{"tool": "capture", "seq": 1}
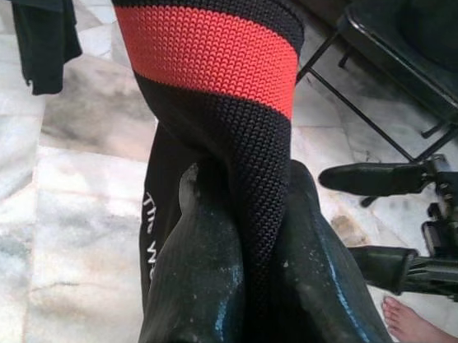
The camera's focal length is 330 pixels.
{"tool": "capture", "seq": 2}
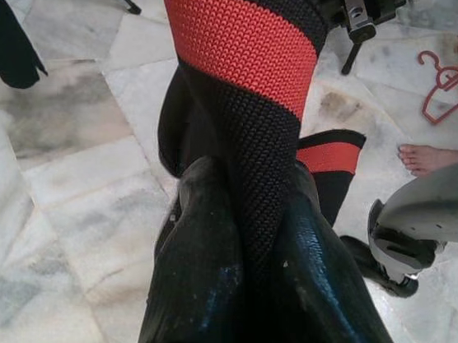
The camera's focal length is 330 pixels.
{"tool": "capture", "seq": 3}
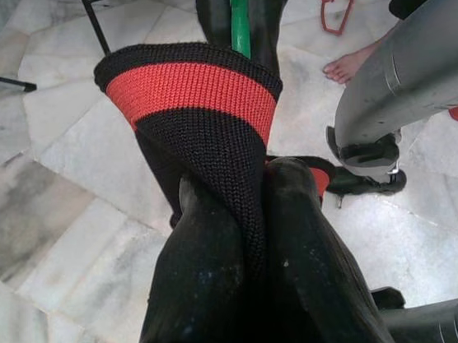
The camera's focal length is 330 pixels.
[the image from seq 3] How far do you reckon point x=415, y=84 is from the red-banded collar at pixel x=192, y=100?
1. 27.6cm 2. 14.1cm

1.

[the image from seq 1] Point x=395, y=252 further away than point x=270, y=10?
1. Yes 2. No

1.

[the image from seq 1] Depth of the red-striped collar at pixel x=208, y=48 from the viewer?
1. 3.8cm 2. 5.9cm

2.

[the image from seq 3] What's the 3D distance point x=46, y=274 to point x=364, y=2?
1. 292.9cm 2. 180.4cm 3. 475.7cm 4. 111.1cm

4.

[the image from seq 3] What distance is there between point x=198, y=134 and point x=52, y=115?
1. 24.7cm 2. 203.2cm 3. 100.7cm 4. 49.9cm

3.

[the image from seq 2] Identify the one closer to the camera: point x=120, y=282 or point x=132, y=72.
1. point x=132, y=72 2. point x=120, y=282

2.

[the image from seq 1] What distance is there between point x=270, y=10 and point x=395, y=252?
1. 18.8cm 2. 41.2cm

1.

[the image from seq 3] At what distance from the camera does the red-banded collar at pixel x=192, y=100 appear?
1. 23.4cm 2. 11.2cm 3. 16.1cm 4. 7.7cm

4.

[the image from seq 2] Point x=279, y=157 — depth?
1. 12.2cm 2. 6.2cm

2.

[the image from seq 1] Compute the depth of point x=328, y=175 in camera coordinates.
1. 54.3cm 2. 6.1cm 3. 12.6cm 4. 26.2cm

4.

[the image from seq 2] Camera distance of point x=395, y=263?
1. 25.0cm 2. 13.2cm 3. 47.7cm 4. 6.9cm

3.

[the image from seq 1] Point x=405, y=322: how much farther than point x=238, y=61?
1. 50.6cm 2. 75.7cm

2.

